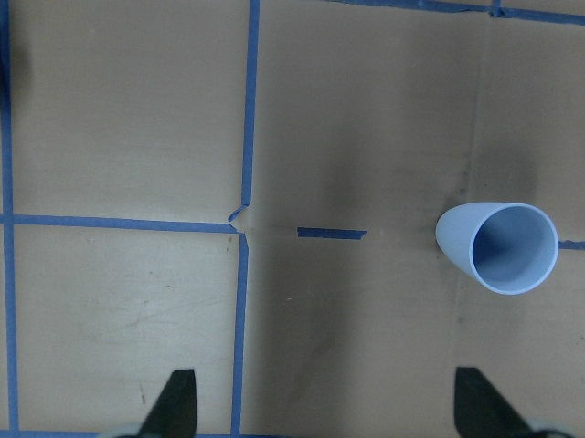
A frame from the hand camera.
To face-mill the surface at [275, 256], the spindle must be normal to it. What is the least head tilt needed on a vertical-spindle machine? 0 degrees.
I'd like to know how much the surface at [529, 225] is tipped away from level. 80 degrees.
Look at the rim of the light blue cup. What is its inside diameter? 7.5 cm.
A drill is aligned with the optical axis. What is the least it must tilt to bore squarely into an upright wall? 82 degrees.
